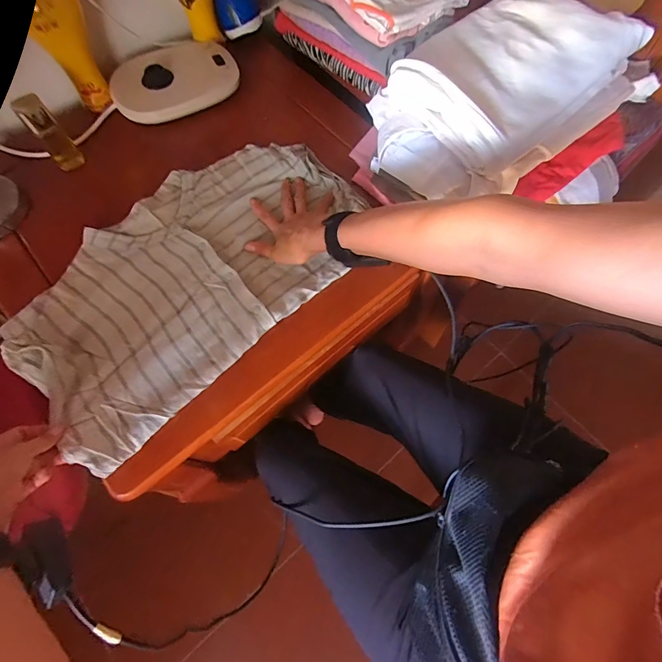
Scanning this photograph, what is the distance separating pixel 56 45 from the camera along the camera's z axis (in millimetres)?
591

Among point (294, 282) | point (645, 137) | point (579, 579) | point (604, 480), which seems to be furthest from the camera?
point (645, 137)

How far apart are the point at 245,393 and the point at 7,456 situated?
24.6cm

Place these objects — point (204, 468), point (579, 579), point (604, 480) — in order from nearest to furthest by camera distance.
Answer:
point (579, 579) < point (604, 480) < point (204, 468)

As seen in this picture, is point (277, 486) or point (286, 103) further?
point (286, 103)

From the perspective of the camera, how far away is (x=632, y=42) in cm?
44.3

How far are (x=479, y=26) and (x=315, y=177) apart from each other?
0.296 metres

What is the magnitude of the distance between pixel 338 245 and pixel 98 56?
569 millimetres

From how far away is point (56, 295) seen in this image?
55.7 centimetres

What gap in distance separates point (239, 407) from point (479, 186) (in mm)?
412

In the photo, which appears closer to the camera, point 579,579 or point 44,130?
point 579,579

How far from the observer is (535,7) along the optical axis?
0.478m

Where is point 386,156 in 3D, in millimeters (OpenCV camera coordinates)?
(77, -240, 533)

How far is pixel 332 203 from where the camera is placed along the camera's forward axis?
61.6 cm

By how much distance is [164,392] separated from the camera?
514mm

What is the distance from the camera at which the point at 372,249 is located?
1.411 ft

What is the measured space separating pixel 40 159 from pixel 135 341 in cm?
37.4

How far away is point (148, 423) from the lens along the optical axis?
1.617 ft

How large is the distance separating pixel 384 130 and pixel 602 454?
52.6cm

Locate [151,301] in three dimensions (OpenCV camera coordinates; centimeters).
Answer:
(-25.1, -4.1, 56.2)

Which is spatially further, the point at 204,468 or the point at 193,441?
the point at 204,468

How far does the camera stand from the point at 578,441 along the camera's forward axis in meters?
0.537

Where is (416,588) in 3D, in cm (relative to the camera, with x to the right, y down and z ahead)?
(9.1, 27.5, 42.9)
